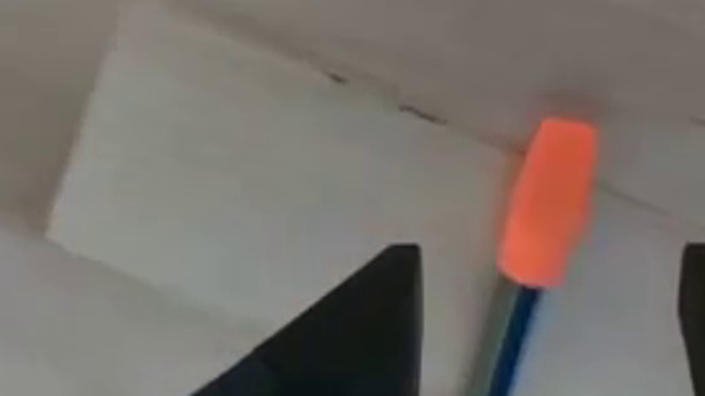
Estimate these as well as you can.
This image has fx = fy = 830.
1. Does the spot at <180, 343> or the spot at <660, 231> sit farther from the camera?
the spot at <180, 343>
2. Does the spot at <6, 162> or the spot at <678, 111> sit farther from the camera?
the spot at <6, 162>
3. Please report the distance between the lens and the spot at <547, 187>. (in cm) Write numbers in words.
twelve centimetres
